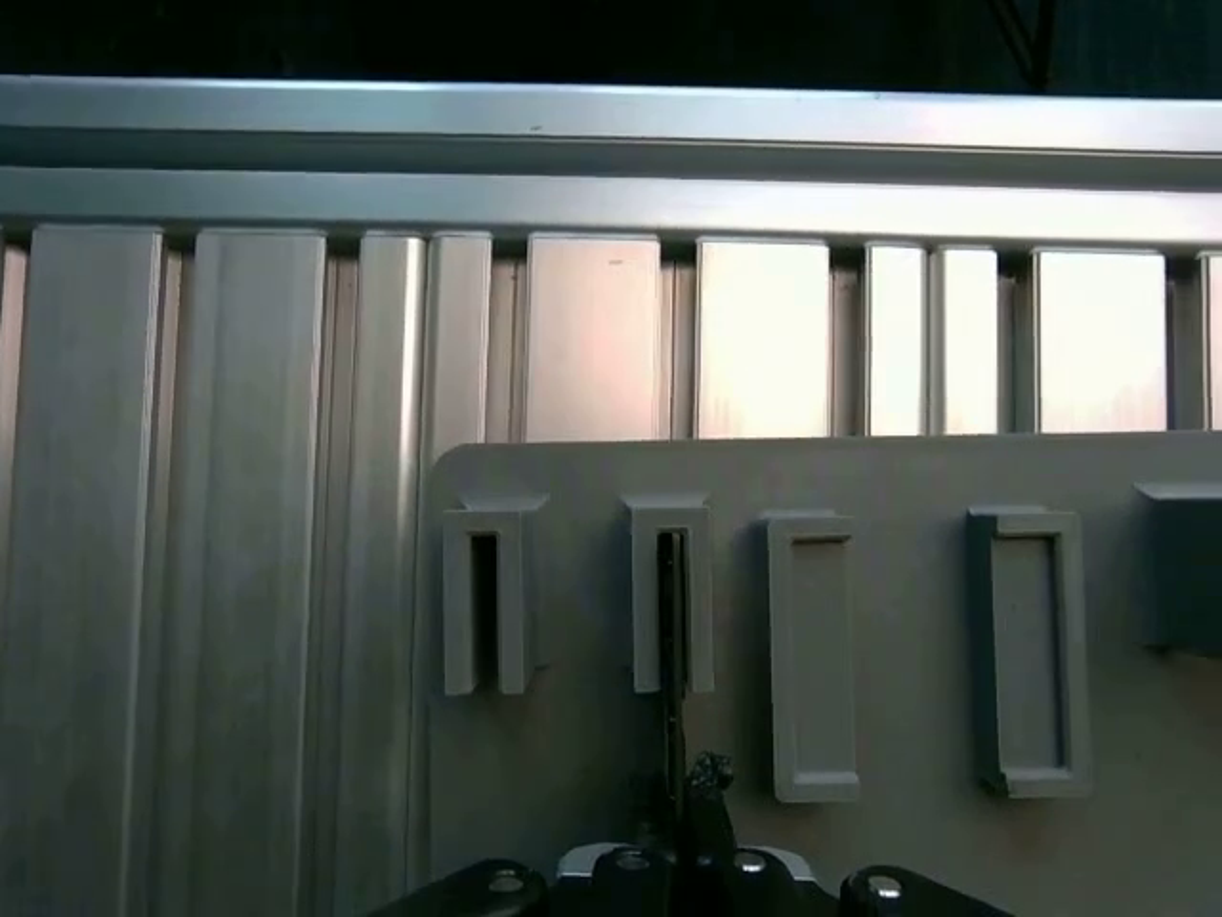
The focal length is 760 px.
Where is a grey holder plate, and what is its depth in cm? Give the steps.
Position in the image: (936, 692)
Opposite edges: (819, 442), (819, 872)
Apparent span = 872 - 442 = 430 px
True span ≈ 9.4 cm
Depth = focal length × true span / apparent span = 760 × 9.4 / 430 = 16.6 cm
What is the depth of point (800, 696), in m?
0.157
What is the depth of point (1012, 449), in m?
0.168
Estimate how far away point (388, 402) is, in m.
0.174
